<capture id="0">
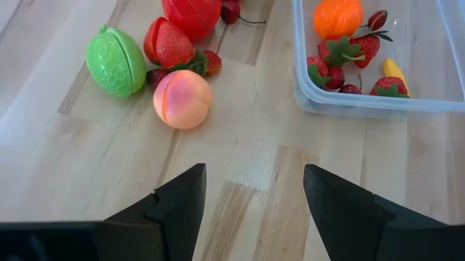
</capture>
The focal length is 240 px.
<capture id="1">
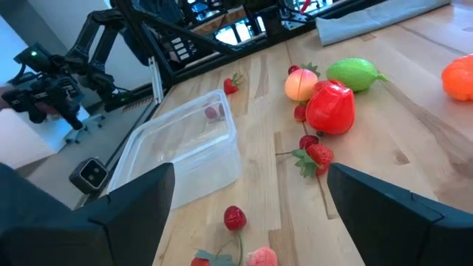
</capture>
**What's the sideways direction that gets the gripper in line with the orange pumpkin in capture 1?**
Right

